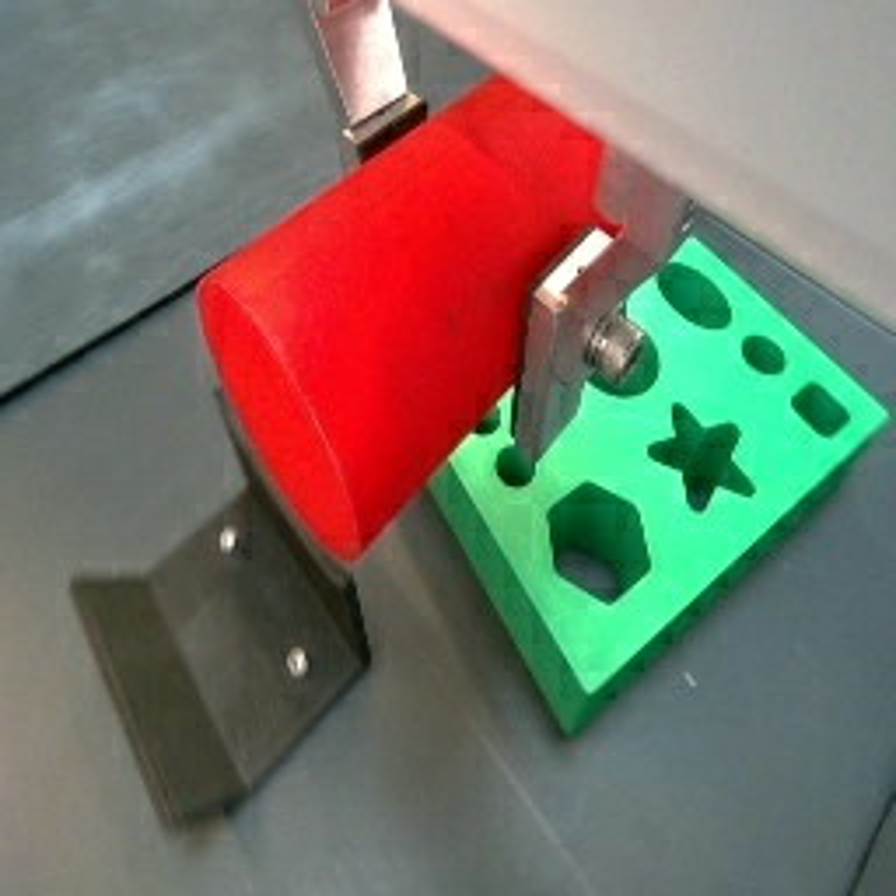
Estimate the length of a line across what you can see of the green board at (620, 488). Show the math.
Real span ~ 23.2 cm
Opposite edges: (499, 604), (790, 327)
Span in the image = sqrt((790 - 499)**2 + (604 - 327)**2) = 402 px
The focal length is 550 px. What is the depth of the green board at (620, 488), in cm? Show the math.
Distance from the camera = focal length * real span / span in the image = 550 * 23.2 / 402 = 31.7 cm
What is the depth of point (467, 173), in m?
0.13
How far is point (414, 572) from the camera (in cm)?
32.5
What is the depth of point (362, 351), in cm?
11.2
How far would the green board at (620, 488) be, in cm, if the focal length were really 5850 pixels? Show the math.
Distance from the camera = focal length * real span / span in the image = 5850 * 23.2 / 402 = 337.6 cm
